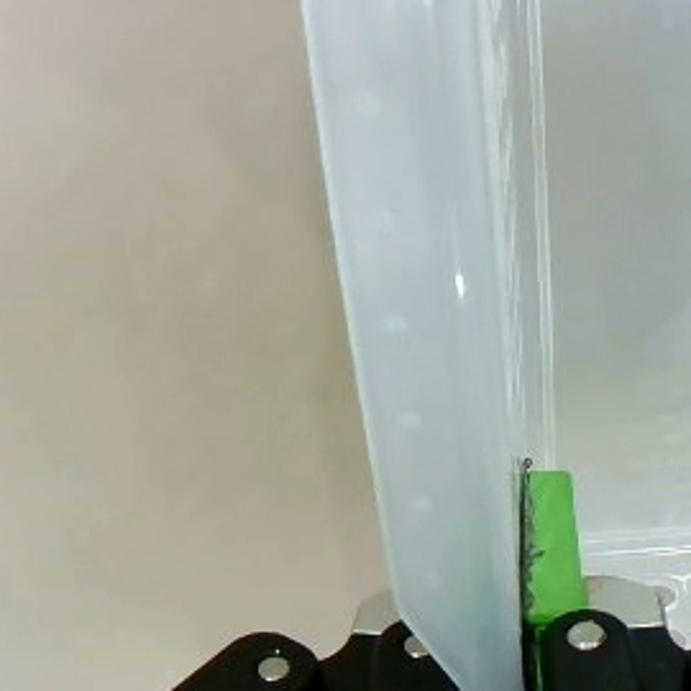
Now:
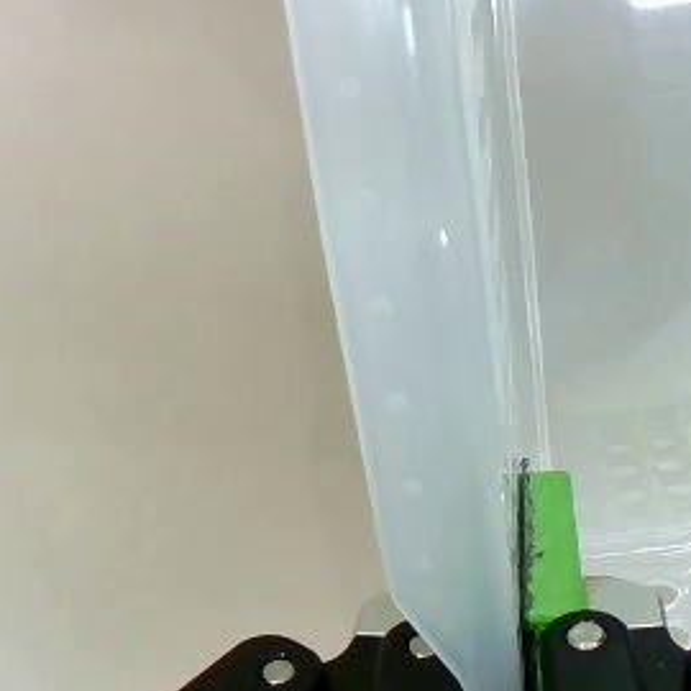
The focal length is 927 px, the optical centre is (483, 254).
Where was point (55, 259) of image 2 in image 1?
out of view
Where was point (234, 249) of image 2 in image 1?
[68, 238]
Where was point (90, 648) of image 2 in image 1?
out of view
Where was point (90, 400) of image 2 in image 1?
out of view
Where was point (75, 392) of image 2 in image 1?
out of view
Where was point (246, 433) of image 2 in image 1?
[105, 429]
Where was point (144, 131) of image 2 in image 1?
out of view
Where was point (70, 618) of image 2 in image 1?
out of view
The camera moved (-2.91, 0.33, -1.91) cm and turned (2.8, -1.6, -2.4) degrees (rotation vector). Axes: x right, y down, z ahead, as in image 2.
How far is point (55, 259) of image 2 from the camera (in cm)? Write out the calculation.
In image 1: out of view, so can't triangulate
Depth by eye ≈ 22.8 cm
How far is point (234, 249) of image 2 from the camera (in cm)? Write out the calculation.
In image 1: (68, 238)
Lens distortion: too large to triangulate
Depth by eye ≈ 22.0 cm
